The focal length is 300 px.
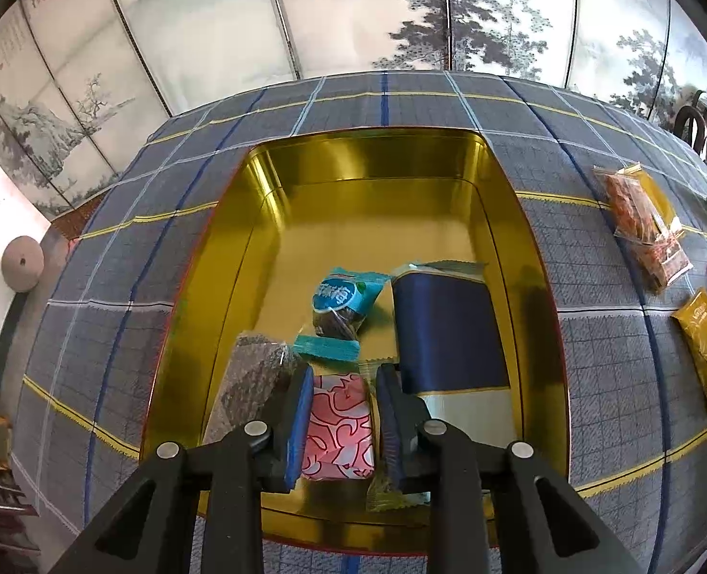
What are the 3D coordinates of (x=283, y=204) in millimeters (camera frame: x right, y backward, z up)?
(-56, -227, 67)

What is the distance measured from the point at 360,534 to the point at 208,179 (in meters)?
0.33

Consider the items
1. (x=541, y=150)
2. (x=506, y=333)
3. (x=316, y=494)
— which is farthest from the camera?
(x=541, y=150)

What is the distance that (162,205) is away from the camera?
10.54 inches

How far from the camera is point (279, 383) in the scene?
11.7cm

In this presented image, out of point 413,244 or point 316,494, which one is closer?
point 316,494

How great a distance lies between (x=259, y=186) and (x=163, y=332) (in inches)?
5.21

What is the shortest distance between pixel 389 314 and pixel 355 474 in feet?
0.29

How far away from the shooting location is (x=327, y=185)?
9.04 inches

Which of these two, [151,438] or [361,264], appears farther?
[361,264]

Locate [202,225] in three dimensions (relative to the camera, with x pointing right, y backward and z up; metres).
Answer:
(-0.133, -0.233, 0.056)

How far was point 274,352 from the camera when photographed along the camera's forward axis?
12.2cm

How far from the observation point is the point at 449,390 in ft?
0.37

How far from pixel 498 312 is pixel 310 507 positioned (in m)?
0.15

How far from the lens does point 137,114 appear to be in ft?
2.49

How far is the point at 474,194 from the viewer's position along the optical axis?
0.680 feet

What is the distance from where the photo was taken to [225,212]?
0.559 feet

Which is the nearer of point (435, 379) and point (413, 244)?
point (435, 379)

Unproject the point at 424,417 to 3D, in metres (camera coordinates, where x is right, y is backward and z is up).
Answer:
(0.022, -0.082, -0.039)

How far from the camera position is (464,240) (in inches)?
7.40

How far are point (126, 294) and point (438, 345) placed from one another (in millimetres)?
253

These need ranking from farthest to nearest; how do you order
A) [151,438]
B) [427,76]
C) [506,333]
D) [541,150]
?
[427,76]
[541,150]
[506,333]
[151,438]

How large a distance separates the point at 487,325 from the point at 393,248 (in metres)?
0.08
